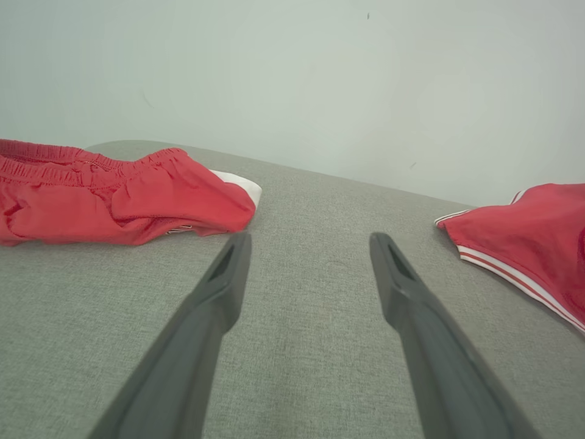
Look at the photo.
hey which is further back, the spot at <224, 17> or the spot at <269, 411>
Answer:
the spot at <224, 17>
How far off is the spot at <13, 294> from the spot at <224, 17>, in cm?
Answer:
~54.6 cm
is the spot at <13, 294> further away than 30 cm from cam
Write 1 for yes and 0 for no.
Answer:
0
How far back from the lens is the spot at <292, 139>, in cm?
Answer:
~64.3 cm
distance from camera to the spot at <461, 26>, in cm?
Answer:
~52.8 cm
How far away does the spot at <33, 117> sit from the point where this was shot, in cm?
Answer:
~64.7 cm
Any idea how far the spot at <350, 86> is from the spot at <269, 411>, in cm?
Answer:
~57.7 cm
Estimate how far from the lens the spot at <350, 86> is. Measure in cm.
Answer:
~58.7 cm
